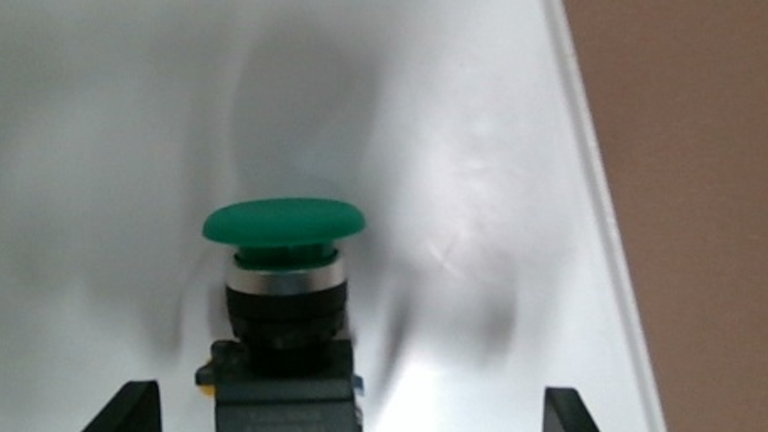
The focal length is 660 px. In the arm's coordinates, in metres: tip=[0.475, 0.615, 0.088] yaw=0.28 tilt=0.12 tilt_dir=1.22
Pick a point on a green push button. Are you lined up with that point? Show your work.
Green push button: at (282, 365)
Spot straight below the gripper: (357, 402)
Error right in the image ≈ -0.018 m
Error up in the image ≈ 0.013 m
Image right, in the arm's axes = (cos(yaw), sin(yaw)) = (cos(0.28), sin(0.28)) = (0.961, 0.276)
Image up, in the arm's axes = (-sin(yaw), cos(yaw)) = (-0.276, 0.961)
Move = error right × image right + error up × image up = -0.018 × (0.961, 0.276) + 0.013 × (-0.276, 0.961) = (-0.021, 0.008) m
Target = tip + move = (0.475, 0.615) + (-0.021, 0.008) = (0.454, 0.623) m
Length of the move = √((-0.021)² + 0.008²) = 0.022 m
Lined up (within 0.02 m)? 0.022 ≥ 0.02, so no
